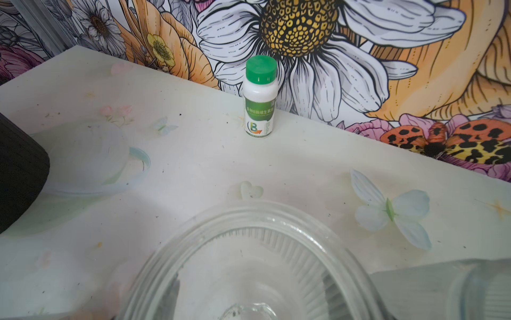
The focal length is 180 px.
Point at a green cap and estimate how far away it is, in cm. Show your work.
Location: (261, 64)
Edge pixels: (246, 69), (276, 69)
Size in pixels = 276 - 246 = 30 px
Physical size: about 3.9 cm
Depth = focal length * physical size / size in pixels = 180 * 3.9 / 30 = 23.4 cm
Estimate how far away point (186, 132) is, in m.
0.310
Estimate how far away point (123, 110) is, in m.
0.340
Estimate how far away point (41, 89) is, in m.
0.373
